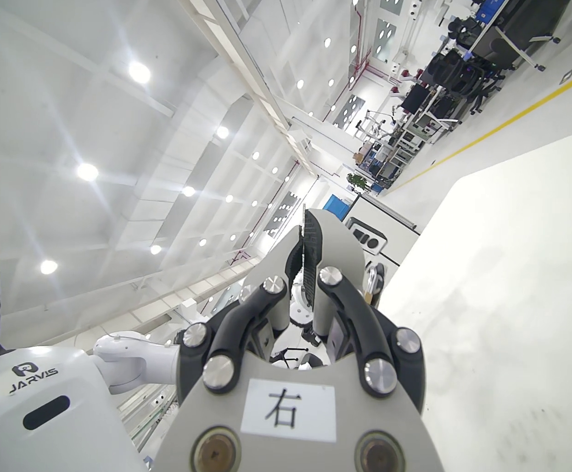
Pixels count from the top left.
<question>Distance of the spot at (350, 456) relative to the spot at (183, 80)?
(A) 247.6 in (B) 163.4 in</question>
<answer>(B) 163.4 in</answer>
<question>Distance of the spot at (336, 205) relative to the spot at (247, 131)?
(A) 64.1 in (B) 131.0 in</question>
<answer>(B) 131.0 in</answer>
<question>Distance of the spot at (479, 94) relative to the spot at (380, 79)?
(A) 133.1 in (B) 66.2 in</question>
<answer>(A) 133.1 in</answer>
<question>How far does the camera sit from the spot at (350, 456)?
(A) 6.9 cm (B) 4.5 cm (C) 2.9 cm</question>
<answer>(B) 4.5 cm</answer>
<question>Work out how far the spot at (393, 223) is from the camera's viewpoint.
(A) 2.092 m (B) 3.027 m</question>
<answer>(A) 2.092 m</answer>
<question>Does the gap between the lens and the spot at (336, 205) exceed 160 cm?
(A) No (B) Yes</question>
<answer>(B) Yes</answer>
